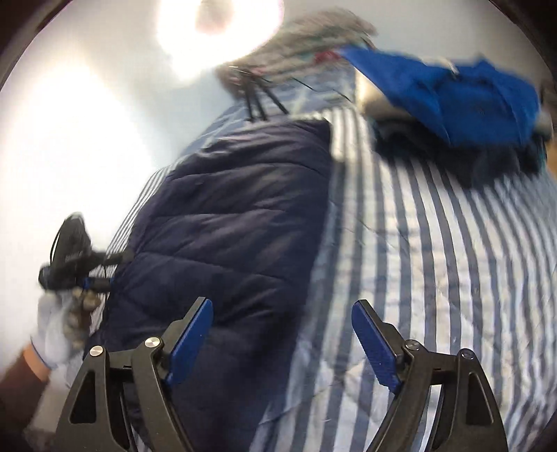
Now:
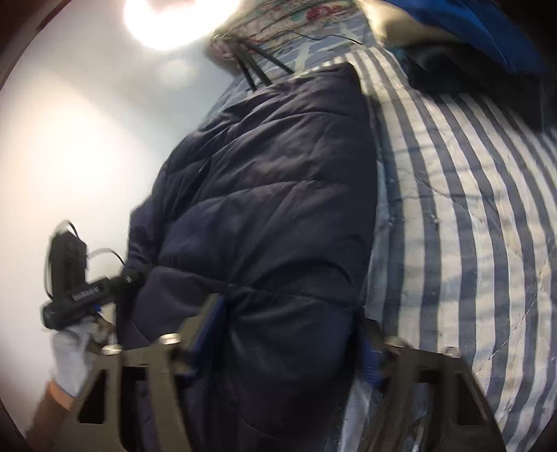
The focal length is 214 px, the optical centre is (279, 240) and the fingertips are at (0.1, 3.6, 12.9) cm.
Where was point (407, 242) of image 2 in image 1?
[339, 256]
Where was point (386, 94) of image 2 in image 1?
[351, 154]
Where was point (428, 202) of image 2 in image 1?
[359, 233]
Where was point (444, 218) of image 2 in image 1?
[368, 244]
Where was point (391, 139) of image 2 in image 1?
[344, 189]
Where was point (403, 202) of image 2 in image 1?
[341, 232]
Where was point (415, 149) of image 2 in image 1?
[359, 198]
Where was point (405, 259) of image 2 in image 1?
[337, 266]
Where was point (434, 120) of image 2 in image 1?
[381, 178]
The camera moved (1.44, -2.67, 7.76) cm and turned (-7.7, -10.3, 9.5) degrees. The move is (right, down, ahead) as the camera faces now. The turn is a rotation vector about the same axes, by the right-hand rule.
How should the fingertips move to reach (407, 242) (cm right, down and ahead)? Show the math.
Same point in image 1: (339, 256)
Lens distortion: large, but it mostly cancels out here
Corrected for the turn = (339, 256) rotated by (7.7, 10.3, -9.5) degrees = (383, 213)
Shift in y = 213 - 242 = -29 px
Pixels from centre = 213 - 240 = -27 px
Depth = (focal length * move down - pixels from centre * move ahead) / shift = (214 * (-2.67) - (-27) * 7.76) / (-29) = (-571.38 - (-209.52)) / (-29) = -361.86 / (-29) = 12.5 cm
Right of the camera: about 8.6 cm
Down from the camera: about 0.2 cm
Offset = (right, down, depth) - fingertips = (8.6, 0.2, 12.5) - (0.1, 3.6, 12.9) = (8.5, -3.4, -0.4) cm
Would the fingertips close on that exact spot? no
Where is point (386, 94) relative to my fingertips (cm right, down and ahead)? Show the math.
Same point in image 1: (351, 154)
Lens distortion: too large to triangulate
Depth by eye: about 19.1 cm
Right of the camera: about 13.0 cm
Down from the camera: about -17.7 cm
Offset = (right, down, depth) - fingertips = (13.0, -17.7, 19.1) - (0.1, 3.6, 12.9) = (12.9, -21.3, 6.2) cm
Would the fingertips close on that exact spot? no
